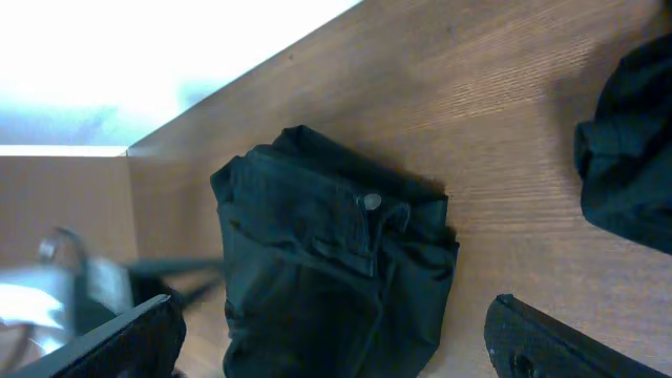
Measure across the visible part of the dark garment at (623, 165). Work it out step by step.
True size ~ 10.8 cm
Edge pixels: (623, 59), (623, 236)
Size in the image = 236 - 59 = 177 px
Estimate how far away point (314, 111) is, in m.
0.418
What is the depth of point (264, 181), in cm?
34.7
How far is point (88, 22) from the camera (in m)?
0.350
